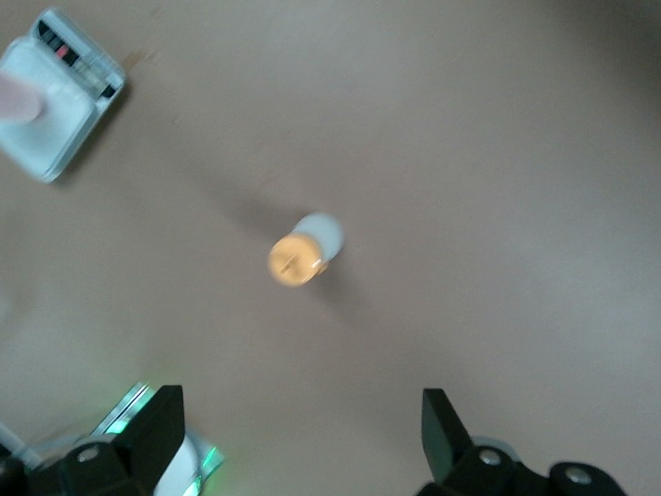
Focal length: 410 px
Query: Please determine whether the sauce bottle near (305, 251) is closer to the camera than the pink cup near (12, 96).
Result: Yes
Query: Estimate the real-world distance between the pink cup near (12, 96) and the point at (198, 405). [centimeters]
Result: 51.0 cm
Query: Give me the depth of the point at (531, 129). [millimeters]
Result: 528 mm
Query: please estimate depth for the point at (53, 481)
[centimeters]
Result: 9.9 cm
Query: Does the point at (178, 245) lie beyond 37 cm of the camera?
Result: Yes
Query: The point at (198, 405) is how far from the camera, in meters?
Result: 0.666 m
